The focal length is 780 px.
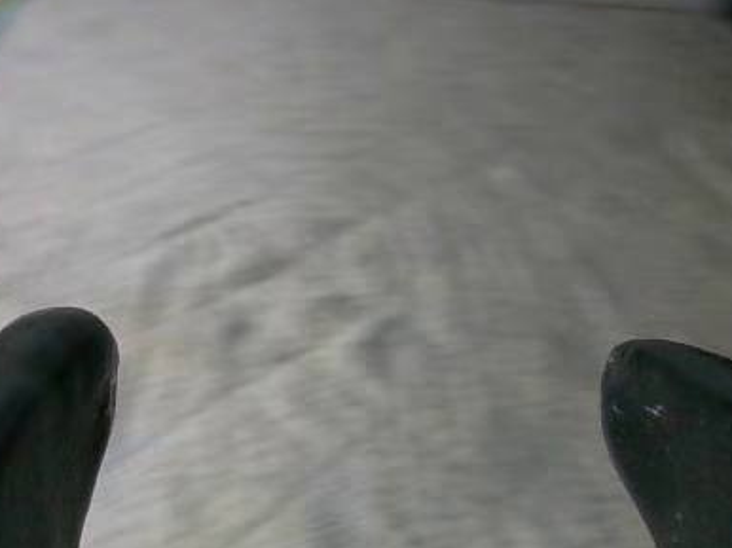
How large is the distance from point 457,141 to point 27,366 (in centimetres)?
89.9

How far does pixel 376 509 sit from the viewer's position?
497 millimetres

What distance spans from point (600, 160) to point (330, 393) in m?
0.542

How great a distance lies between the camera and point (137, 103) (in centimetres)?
92.1

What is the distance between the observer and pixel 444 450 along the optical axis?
54.8 centimetres

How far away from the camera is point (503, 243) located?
2.559ft

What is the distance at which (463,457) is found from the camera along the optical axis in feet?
1.788

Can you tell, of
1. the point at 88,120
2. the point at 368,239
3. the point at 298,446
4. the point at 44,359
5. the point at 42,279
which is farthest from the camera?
the point at 88,120

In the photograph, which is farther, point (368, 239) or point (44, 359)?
point (368, 239)

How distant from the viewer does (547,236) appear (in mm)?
802

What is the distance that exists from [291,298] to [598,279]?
0.984 feet

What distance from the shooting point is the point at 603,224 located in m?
0.840

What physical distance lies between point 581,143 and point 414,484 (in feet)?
2.000

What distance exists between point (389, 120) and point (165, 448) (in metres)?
0.572

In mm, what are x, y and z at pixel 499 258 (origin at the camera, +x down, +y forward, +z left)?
(-13, 757, -129)

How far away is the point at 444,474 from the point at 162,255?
328 mm

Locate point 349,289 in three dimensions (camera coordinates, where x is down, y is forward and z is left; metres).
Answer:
(0.015, 0.685, 0.015)

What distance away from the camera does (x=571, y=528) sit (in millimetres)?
510

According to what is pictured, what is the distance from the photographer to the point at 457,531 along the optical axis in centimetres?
49.3

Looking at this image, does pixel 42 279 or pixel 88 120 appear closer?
pixel 42 279

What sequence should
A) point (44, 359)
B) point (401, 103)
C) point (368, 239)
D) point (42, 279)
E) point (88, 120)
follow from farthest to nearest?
point (401, 103) → point (88, 120) → point (368, 239) → point (42, 279) → point (44, 359)

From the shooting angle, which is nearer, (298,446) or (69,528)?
(69,528)

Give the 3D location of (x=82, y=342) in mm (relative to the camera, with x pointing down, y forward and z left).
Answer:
(8, 89, 34)
